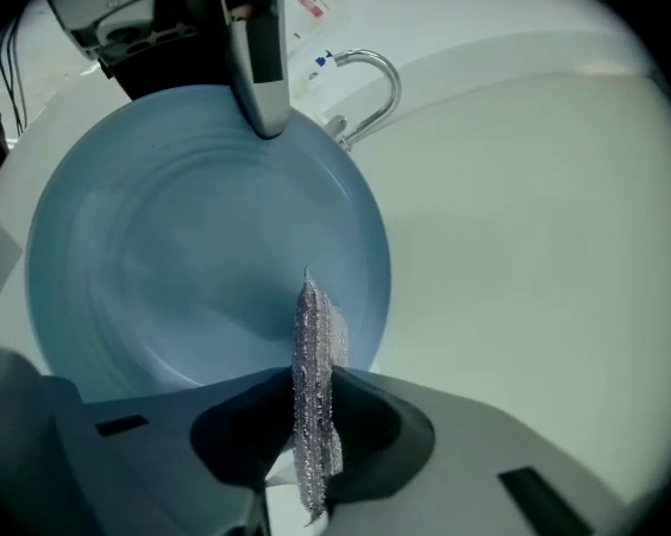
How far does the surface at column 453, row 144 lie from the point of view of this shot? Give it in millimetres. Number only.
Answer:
398
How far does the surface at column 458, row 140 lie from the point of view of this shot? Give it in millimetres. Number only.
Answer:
391
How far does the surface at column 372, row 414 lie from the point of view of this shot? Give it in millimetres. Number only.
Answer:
63
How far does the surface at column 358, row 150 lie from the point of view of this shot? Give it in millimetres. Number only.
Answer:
560
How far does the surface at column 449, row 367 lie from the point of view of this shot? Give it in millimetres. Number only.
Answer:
350
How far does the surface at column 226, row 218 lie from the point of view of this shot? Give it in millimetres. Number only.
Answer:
102
